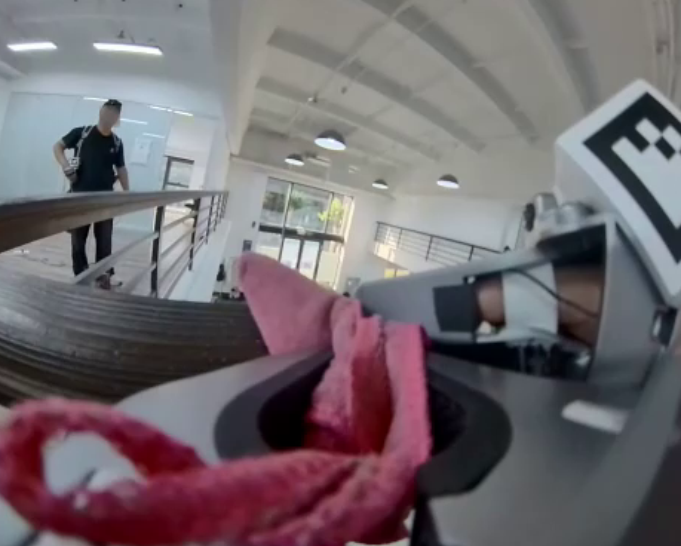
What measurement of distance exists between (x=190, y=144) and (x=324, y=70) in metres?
3.63

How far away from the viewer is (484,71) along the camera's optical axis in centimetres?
206.2

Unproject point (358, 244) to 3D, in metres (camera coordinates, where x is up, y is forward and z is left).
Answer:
(1.001, 7.657, -0.619)

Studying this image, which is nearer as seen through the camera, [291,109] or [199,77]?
[199,77]

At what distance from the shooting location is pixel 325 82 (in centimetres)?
322.9

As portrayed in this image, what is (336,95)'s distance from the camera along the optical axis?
3681 millimetres

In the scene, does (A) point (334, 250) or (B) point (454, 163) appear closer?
(B) point (454, 163)

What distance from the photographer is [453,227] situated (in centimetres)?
566.6

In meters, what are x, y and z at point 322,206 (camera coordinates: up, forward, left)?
(2.236, 7.313, 0.621)

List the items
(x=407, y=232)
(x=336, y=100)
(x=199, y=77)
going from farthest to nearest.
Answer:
(x=407, y=232) > (x=336, y=100) > (x=199, y=77)

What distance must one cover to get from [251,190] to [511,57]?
6963 mm

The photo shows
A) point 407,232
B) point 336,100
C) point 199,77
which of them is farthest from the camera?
point 407,232

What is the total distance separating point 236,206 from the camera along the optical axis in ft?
20.87

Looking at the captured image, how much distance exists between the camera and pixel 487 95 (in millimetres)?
2368

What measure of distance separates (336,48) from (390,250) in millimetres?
5983

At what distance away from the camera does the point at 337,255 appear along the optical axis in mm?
8238

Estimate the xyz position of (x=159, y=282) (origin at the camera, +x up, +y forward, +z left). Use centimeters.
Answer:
(-9.4, 113.3, 106.4)

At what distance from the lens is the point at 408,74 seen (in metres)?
2.71

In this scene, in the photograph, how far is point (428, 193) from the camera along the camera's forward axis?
19.835ft

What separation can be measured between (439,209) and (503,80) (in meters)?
4.07

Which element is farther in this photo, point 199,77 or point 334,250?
point 334,250

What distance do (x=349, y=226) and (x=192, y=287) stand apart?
6042mm

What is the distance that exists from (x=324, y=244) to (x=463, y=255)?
463.0 centimetres
